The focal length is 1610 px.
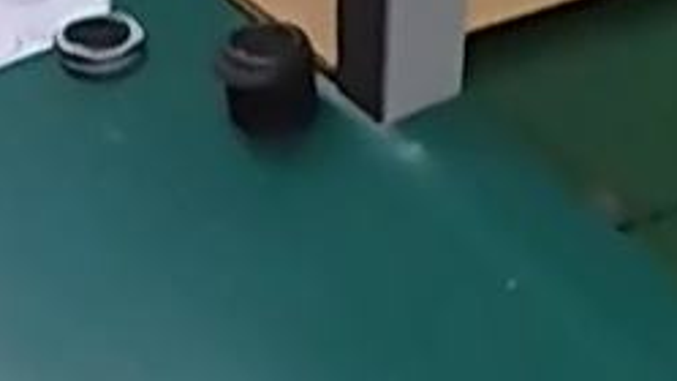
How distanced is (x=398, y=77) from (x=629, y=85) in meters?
0.107

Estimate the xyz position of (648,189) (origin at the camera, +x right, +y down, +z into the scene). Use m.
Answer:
(0.125, 0.000, 0.672)

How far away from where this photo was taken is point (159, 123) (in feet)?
2.317

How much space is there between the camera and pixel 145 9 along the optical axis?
0.759m

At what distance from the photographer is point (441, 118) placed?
2.276 ft

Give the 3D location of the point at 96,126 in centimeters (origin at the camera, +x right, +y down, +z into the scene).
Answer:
(-10.6, -2.8, 70.6)

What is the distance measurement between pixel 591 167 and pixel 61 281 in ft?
0.729

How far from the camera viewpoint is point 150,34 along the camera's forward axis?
2.445 feet

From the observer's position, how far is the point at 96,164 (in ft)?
2.258

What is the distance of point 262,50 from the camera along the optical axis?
2.258 ft

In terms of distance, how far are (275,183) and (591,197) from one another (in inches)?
5.00

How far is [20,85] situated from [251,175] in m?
0.130

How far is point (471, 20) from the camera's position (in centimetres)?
71.1

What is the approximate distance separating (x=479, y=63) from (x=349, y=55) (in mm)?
60

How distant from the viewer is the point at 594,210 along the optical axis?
2.164 feet

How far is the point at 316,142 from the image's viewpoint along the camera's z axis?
26.78 inches

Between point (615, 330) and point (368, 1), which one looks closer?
point (615, 330)

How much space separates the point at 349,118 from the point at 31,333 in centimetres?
17.0

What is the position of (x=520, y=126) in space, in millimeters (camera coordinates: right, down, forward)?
(76, -27, 694)
